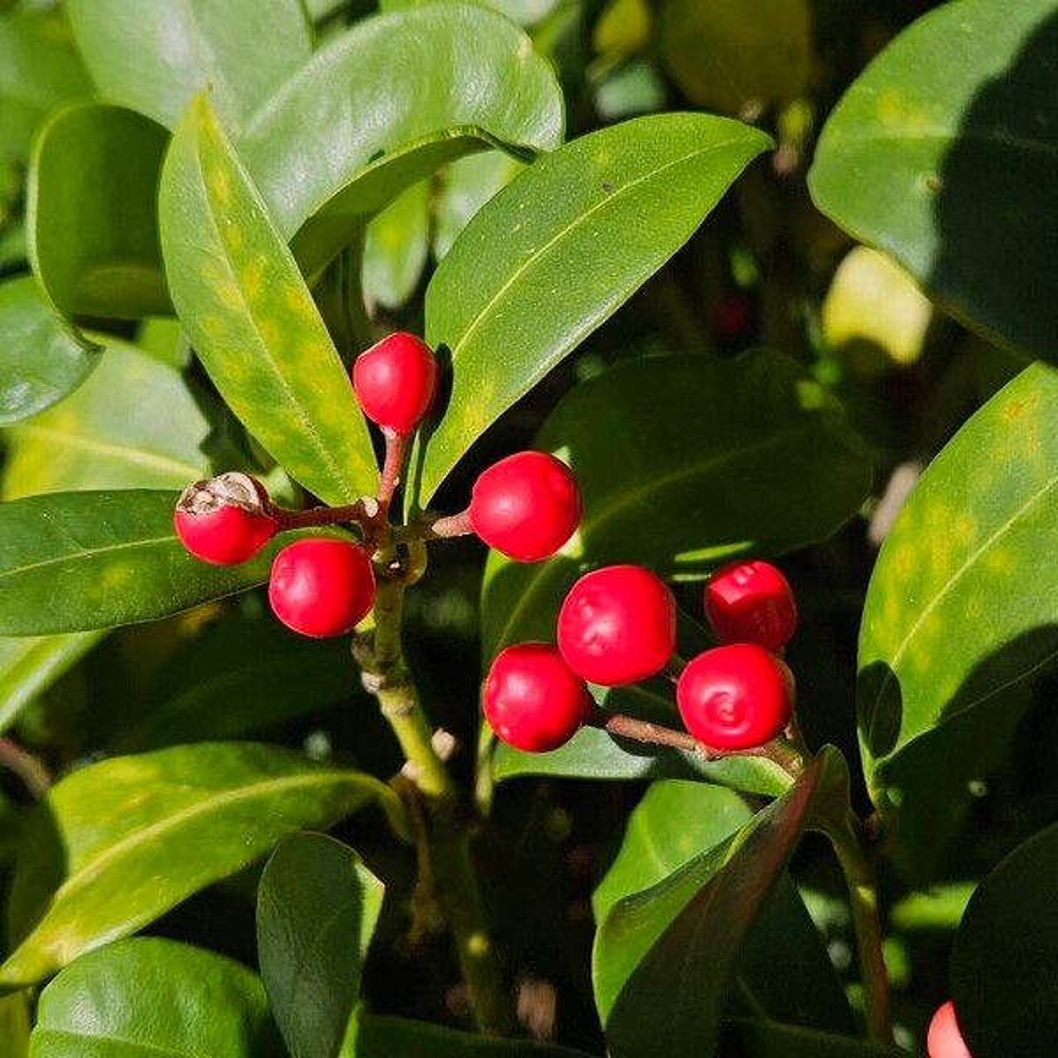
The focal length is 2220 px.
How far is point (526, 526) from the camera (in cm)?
16.0
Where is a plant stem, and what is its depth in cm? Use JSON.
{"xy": [436, 803], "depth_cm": 19.3}
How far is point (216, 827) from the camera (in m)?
0.185
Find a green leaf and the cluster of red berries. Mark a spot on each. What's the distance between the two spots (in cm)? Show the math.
Green leaf: pixel (258, 318), depth ≈ 17.2 cm
Cluster of red berries: pixel (342, 566), depth ≈ 16.0 cm
Gap in the image plane ≈ 2.1 cm
Depth gap = 17.2 - 16.0 = 1.2 cm
Total distance = √(gap in the image plane² + depth gap²) = √(2.1² + 1.2²) = 2.4 cm
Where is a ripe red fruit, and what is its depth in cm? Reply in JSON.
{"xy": [618, 625], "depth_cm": 16.1}
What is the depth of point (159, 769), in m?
0.194
